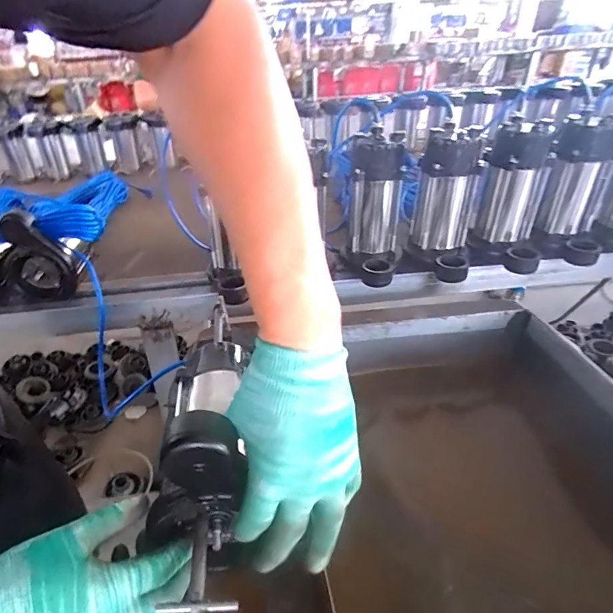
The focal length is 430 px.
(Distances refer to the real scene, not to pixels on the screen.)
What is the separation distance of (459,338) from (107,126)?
4.269 feet

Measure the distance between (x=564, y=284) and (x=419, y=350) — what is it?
180.6 centimetres

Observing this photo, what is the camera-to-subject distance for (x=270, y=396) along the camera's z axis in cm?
29.5

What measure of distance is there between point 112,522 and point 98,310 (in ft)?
1.678

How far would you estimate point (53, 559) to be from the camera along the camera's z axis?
275mm

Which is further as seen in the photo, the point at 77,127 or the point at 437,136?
the point at 77,127

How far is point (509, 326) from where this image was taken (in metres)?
0.767

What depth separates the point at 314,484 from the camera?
29.5 centimetres

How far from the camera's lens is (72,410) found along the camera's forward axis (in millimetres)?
1472

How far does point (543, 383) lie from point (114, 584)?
74.0 cm

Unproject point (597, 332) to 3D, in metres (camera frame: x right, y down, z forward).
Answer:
(1.164, 0.118, 1.819)

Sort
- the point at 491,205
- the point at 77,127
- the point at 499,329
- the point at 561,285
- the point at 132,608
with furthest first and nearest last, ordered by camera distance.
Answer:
the point at 561,285, the point at 77,127, the point at 491,205, the point at 499,329, the point at 132,608

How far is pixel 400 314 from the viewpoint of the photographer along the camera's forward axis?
2.382ft

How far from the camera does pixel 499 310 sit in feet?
2.394

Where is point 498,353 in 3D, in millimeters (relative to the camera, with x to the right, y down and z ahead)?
(342, 89, 797)

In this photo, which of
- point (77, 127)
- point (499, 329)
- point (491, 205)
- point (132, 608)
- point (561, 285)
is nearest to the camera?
point (132, 608)

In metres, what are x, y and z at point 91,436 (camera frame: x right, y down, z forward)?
(-0.767, 0.467, 1.434)

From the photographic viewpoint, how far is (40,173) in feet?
4.688

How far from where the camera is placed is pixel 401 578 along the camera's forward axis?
0.545 meters

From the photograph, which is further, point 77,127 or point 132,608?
point 77,127

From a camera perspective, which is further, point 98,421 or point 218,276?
point 98,421

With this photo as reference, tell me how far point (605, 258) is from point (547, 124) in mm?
307

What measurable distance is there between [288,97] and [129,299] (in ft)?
1.837
